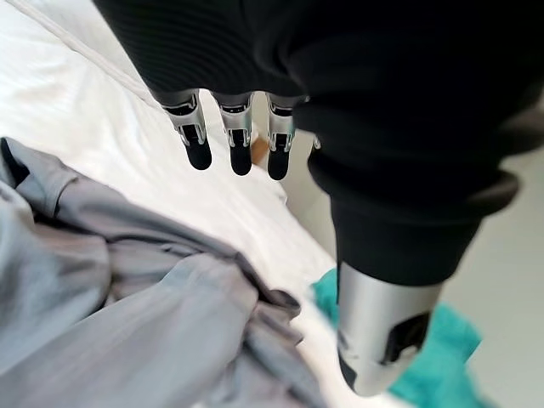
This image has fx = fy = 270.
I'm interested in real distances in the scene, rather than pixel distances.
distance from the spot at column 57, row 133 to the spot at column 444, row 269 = 19.2in
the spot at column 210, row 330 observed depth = 8.8in
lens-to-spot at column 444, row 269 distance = 2.4in
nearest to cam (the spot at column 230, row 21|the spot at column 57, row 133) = the spot at column 230, row 21
